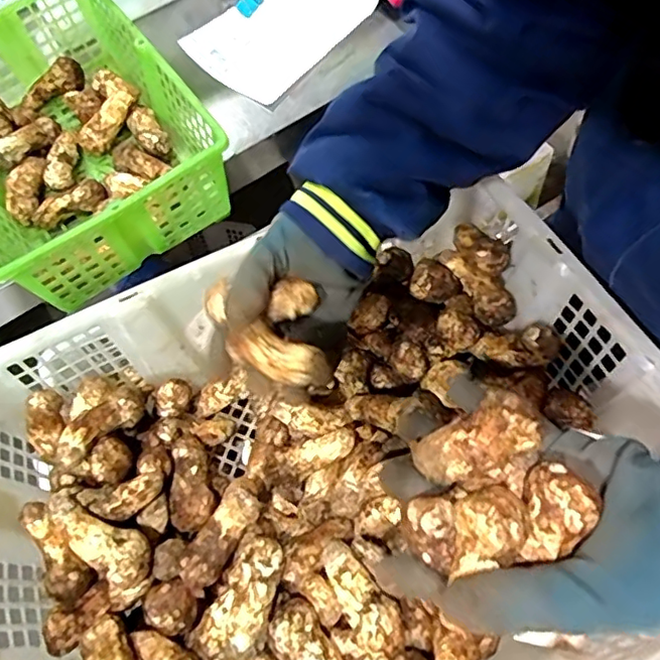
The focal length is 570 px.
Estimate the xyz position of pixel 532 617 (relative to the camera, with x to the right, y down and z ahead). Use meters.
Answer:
(0.085, 0.121, 0.276)

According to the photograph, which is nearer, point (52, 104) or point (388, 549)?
point (388, 549)

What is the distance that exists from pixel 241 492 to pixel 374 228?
0.226m

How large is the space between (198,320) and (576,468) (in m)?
0.318

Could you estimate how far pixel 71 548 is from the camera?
0.423m

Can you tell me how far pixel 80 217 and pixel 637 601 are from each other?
0.516 m

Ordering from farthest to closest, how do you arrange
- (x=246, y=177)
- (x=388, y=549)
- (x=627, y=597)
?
(x=246, y=177) > (x=388, y=549) > (x=627, y=597)

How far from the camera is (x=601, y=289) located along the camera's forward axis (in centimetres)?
41.8

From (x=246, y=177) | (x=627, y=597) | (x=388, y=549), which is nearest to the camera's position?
(x=627, y=597)

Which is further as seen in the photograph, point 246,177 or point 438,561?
point 246,177

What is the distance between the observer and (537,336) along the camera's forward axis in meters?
0.462

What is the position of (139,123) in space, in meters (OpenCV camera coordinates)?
(-0.193, -0.209, 0.540)

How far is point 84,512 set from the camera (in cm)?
42.1

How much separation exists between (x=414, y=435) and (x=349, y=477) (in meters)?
0.173

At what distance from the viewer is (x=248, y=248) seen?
1.541 ft

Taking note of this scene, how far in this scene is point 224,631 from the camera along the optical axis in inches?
16.73

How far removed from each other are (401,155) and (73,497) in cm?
34.5

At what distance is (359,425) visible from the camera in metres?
0.524

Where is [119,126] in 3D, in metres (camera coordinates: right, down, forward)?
(-0.219, -0.211, 0.551)

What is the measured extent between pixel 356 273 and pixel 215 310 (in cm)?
10.6

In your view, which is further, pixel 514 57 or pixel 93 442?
pixel 93 442

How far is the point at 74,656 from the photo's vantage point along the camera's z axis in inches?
16.74

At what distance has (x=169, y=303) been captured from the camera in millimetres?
469
